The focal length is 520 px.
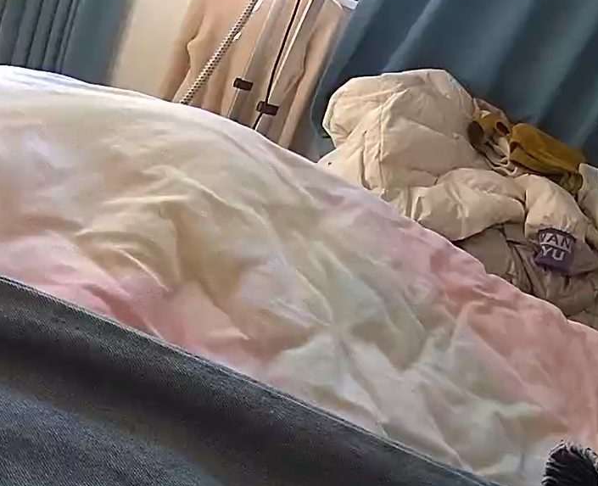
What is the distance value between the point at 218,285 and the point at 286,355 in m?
0.06

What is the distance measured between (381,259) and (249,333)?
0.17 m

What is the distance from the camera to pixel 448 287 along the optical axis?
1.511 ft

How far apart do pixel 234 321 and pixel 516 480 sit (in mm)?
227

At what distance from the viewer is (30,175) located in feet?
1.07

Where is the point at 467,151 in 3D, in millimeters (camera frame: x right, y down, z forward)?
(376, -221, 1129)

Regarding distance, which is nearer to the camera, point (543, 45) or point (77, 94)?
point (77, 94)

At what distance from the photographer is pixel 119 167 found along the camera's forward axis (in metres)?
0.37

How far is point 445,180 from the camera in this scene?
1028 millimetres

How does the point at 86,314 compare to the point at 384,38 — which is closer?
the point at 86,314

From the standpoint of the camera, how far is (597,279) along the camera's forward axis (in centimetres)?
99.4

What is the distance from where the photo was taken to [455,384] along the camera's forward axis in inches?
14.42

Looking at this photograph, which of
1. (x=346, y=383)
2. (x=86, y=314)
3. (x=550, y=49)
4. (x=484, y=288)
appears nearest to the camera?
(x=86, y=314)

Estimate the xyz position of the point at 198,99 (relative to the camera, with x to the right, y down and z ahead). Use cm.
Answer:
(-27.3, -41.2, 140.8)

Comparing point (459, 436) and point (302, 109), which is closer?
point (459, 436)

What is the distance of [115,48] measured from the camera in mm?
1480

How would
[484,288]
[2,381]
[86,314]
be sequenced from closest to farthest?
[2,381], [86,314], [484,288]

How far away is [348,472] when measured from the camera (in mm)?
222

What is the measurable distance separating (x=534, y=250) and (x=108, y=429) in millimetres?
966

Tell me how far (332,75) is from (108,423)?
1.30m

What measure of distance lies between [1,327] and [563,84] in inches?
59.14

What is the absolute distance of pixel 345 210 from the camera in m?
0.47

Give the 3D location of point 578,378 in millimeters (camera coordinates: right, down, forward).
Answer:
(284, 121, 459)
